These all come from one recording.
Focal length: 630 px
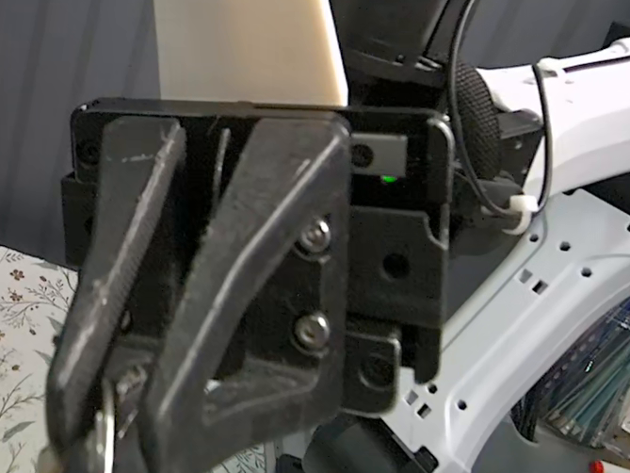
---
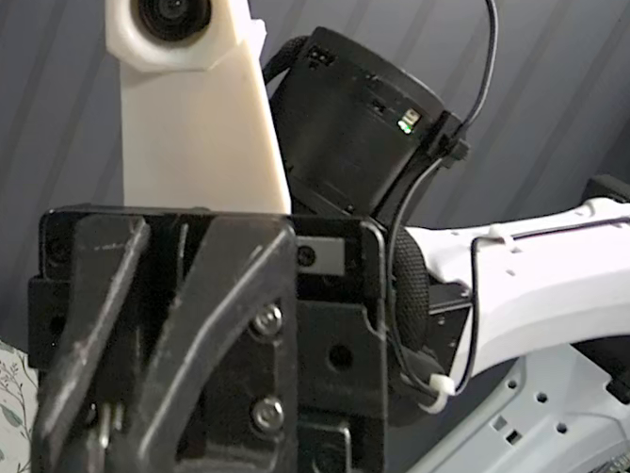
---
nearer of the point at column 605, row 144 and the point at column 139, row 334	The point at column 139, row 334
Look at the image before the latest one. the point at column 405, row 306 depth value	7.3 inches
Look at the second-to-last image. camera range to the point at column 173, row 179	6.2 inches
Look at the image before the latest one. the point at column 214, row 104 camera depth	6.8 inches
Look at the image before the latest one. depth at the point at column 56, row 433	4.0 inches
